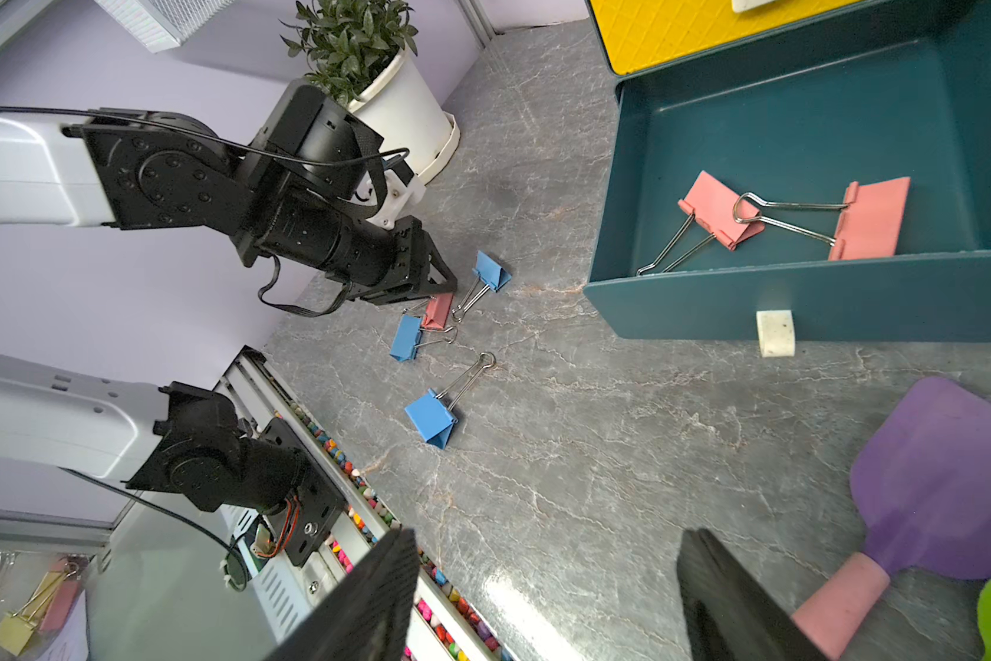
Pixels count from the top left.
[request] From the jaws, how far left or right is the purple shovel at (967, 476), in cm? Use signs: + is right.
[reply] 21.9
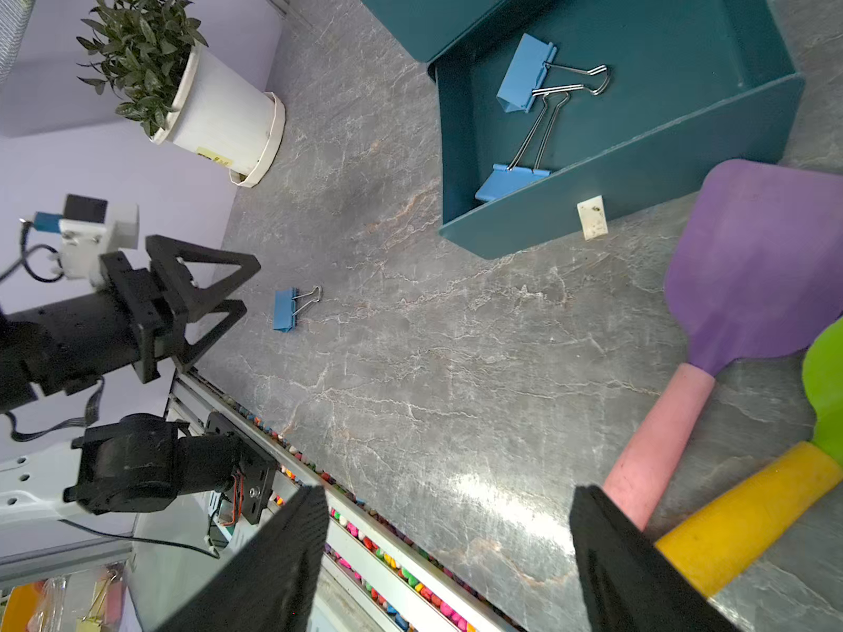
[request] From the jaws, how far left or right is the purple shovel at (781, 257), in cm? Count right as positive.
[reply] 16.1
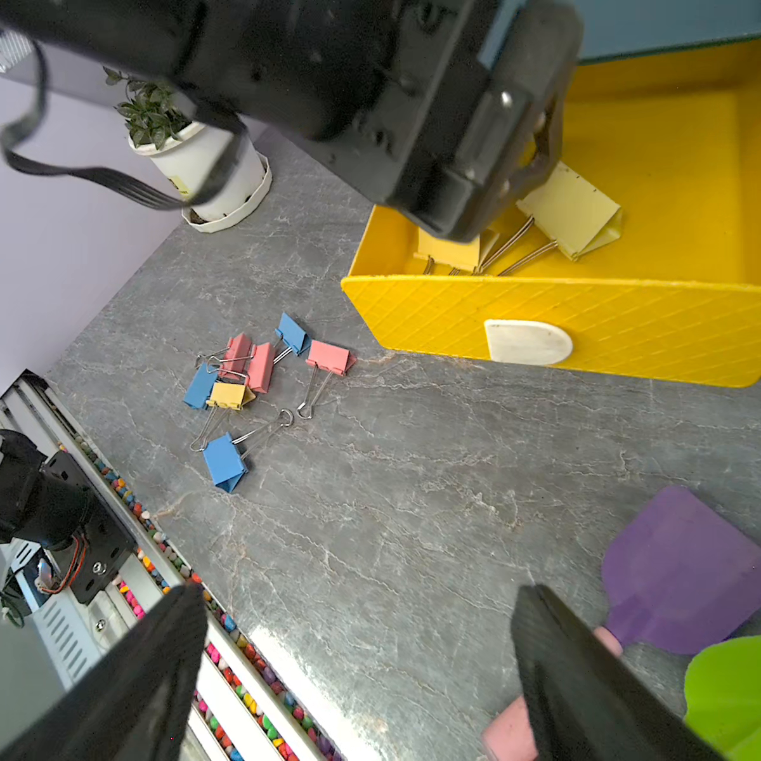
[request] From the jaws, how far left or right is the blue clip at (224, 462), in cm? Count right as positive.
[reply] -13.4
